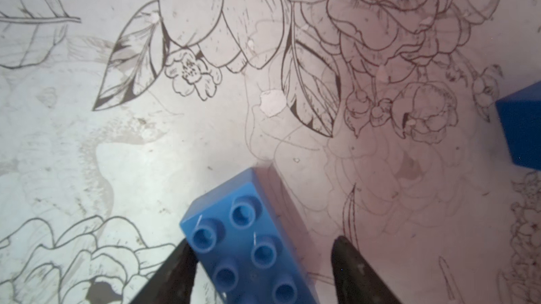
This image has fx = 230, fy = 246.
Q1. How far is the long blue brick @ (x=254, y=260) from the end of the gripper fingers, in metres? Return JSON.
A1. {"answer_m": 0.019}

